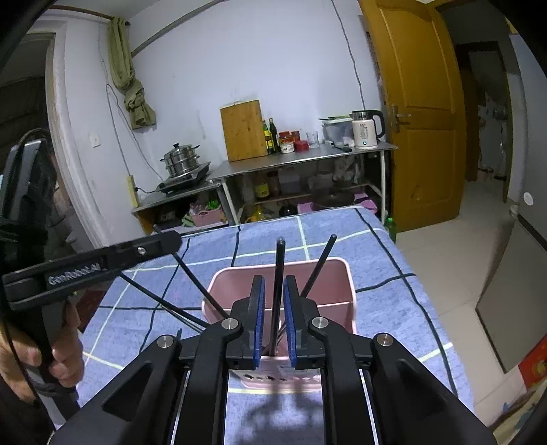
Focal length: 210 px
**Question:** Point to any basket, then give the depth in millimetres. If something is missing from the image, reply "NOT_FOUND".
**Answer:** 335,284, 220 mm

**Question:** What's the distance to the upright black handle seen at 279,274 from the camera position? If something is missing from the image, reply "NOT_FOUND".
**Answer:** It's 113 mm away.

